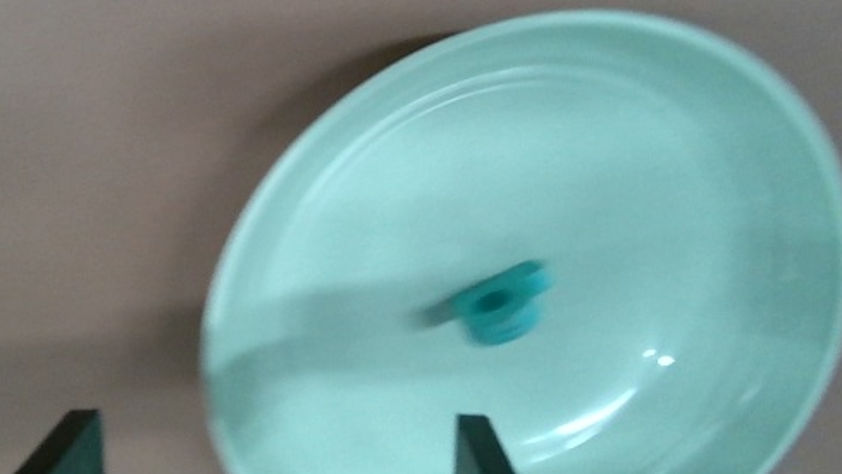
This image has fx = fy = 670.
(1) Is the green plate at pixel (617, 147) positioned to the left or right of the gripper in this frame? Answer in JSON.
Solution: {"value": "right"}
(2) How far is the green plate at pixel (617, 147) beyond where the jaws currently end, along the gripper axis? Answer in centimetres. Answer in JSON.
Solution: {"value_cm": 4.6}
